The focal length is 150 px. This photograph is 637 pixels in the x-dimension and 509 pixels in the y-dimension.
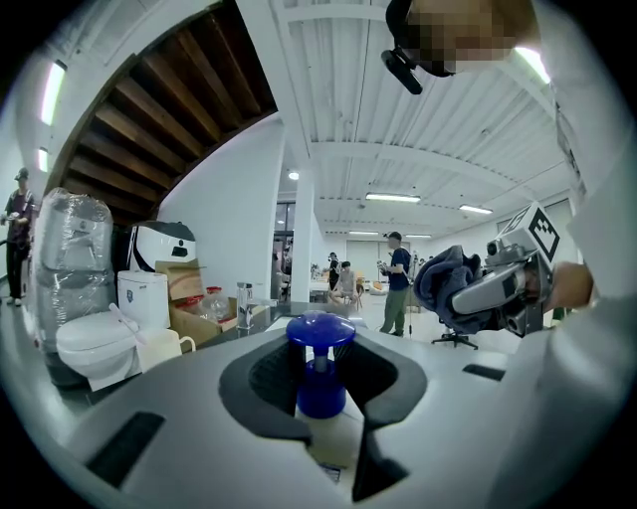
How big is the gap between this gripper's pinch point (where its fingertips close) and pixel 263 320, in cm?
61.4

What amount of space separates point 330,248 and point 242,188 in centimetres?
369.4

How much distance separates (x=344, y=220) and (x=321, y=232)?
86.2 cm

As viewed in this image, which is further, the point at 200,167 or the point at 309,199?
the point at 309,199

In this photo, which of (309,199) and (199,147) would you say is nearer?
(199,147)

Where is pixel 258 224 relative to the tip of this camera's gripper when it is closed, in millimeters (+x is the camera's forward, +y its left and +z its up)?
(1156, 534, 315)

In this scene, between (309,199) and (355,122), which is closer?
(355,122)

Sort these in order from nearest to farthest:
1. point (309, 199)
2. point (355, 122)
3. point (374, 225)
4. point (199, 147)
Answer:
point (199, 147)
point (355, 122)
point (309, 199)
point (374, 225)

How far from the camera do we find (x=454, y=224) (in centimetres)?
394.3

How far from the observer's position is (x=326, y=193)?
3.528 metres

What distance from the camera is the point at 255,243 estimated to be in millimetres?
1250

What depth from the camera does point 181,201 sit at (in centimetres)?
132.6

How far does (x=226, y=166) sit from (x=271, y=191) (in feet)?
2.163

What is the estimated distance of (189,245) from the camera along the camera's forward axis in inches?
42.69

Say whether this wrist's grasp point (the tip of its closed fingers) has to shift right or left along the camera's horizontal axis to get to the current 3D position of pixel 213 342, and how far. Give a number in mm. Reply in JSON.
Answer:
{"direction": "left", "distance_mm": 311}

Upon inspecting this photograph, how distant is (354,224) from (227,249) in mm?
3886

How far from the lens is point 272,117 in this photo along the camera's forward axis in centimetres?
140.1

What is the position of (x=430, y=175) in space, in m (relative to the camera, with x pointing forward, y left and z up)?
(2.329, -2.189, 1.527)

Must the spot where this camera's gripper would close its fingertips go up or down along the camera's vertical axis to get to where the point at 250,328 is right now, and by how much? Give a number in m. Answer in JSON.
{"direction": "down", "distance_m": 0.223}

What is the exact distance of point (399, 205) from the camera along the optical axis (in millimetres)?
3575

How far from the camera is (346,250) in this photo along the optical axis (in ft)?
15.682

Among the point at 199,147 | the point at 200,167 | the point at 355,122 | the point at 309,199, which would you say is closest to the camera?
the point at 199,147

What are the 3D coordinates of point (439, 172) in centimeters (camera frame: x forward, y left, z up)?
(217.6, -229.3, 153.8)

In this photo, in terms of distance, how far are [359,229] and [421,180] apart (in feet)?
7.137

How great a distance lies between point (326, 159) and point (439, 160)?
6.087 ft

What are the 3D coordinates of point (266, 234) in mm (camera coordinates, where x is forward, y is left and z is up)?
(1257, 446, 170)

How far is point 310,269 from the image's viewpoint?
214.2cm
